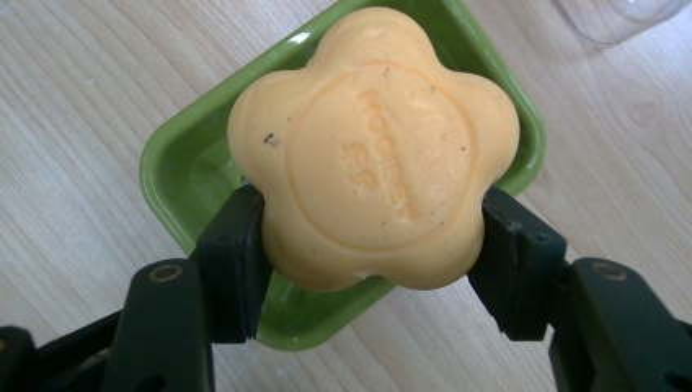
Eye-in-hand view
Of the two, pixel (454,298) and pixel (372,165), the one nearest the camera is pixel (372,165).
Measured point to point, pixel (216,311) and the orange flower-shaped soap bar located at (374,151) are 4.3 cm apart.
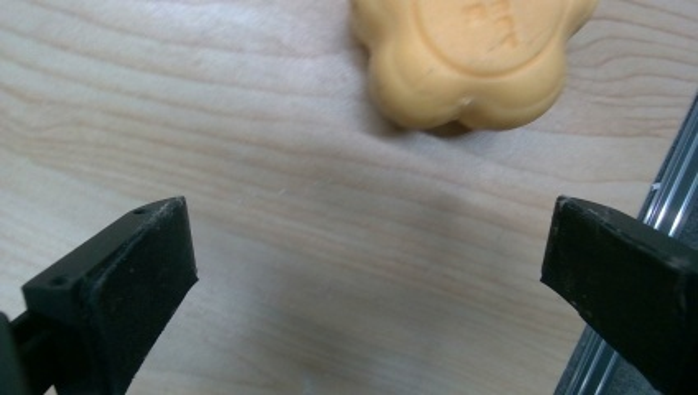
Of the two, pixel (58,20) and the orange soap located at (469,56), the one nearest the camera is the orange soap located at (469,56).
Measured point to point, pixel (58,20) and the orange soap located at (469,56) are 12.2 cm apart.
